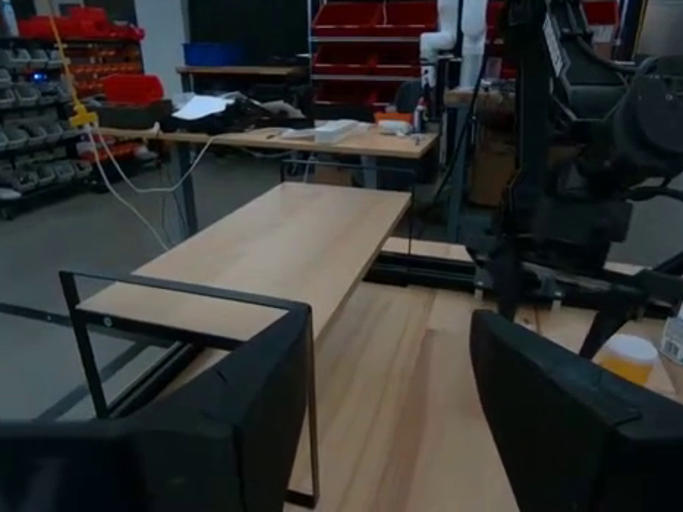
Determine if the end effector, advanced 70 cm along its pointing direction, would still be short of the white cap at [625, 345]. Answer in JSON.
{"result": false}
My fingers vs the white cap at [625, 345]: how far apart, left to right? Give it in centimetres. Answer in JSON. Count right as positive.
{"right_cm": 25.7}
